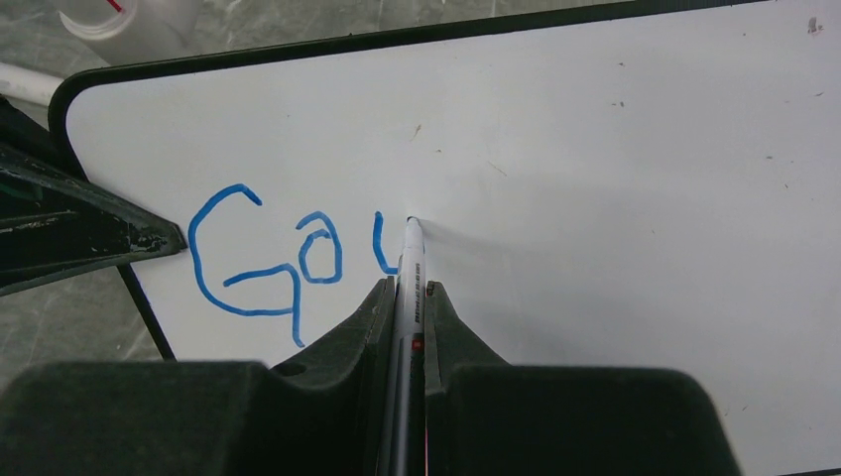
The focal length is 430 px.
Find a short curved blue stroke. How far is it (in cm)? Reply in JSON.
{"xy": [328, 233], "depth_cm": 19.1}
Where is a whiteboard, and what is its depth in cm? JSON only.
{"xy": [605, 154], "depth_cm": 18.5}
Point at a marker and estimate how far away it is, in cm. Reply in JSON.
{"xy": [401, 445], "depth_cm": 8.1}
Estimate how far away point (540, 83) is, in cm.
17.1
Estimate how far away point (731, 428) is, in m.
0.260
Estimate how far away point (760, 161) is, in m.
0.191
